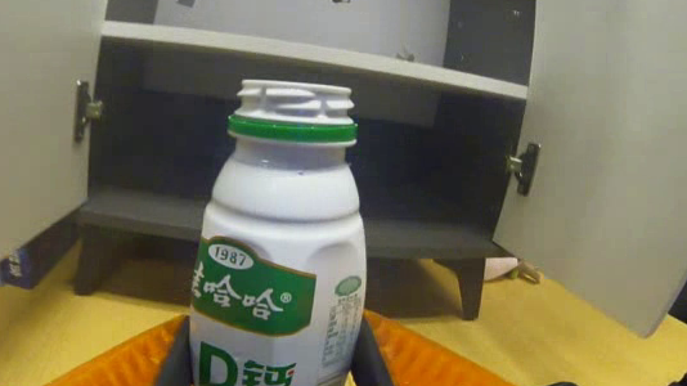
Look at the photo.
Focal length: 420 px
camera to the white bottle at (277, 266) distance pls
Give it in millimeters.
around 99mm

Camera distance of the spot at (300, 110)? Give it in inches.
around 3.8in

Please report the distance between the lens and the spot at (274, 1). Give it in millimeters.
around 585mm

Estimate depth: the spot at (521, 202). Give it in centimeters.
around 44.0cm

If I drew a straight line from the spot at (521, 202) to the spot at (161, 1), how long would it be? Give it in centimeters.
around 61.9cm

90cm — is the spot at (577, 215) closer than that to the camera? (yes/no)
yes

